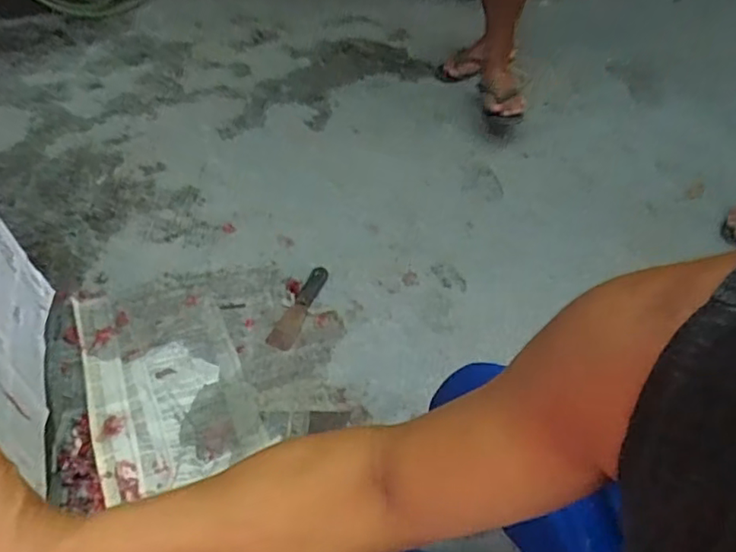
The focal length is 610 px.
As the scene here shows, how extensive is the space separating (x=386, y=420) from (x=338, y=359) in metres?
0.14

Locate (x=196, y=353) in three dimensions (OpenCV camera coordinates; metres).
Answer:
(-0.308, 0.140, 1.089)

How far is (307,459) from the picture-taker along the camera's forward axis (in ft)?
1.35

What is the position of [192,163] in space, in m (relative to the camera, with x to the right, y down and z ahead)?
(-0.451, -0.288, 1.559)

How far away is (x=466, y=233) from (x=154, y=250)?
67.3cm

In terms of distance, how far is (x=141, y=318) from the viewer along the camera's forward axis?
116.1 cm

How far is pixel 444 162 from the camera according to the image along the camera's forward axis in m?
1.43

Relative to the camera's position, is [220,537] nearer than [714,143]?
Yes

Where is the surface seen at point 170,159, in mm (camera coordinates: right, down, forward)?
(-513, -303, 1575)

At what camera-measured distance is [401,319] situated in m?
1.14

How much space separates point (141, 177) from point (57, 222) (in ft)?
0.78

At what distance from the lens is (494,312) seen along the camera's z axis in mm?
1145

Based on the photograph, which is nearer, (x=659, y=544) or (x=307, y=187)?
(x=659, y=544)

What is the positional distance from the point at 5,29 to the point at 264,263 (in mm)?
1842

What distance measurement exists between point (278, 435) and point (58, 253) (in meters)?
0.70

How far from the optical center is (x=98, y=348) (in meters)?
1.11

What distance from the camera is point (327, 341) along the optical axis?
43.14 inches

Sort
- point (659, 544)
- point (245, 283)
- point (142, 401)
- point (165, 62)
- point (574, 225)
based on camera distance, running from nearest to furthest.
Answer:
point (659, 544)
point (142, 401)
point (245, 283)
point (574, 225)
point (165, 62)

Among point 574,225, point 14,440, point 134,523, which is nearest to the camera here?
point 134,523

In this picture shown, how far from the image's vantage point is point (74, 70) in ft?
6.42

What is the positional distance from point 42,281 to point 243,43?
133.2 cm

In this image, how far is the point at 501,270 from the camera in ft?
4.15

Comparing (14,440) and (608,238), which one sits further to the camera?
(608,238)
